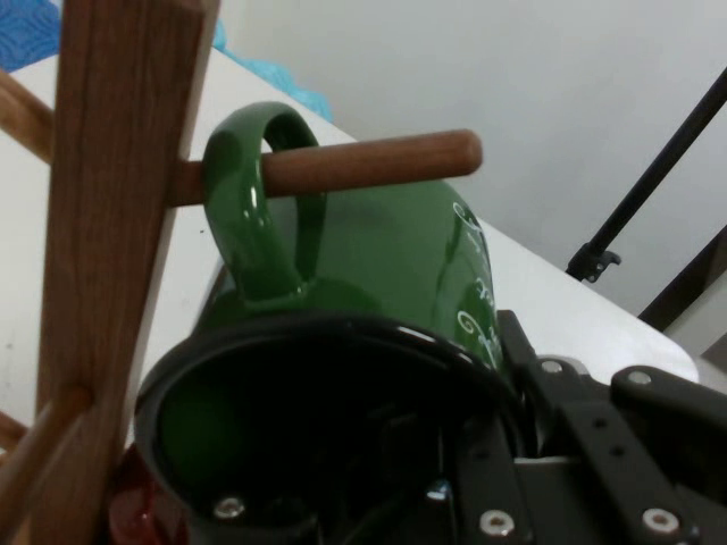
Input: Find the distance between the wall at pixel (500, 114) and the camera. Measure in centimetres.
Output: Estimated at 87.7 centimetres.
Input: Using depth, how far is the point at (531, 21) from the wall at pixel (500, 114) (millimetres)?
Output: Best guess: 124 millimetres.
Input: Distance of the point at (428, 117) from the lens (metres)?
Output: Roughly 0.914 metres.
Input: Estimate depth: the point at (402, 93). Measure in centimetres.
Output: Roughly 90.6 centimetres.
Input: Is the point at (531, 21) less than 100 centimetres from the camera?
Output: Yes.
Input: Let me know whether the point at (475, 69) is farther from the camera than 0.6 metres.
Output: Yes.
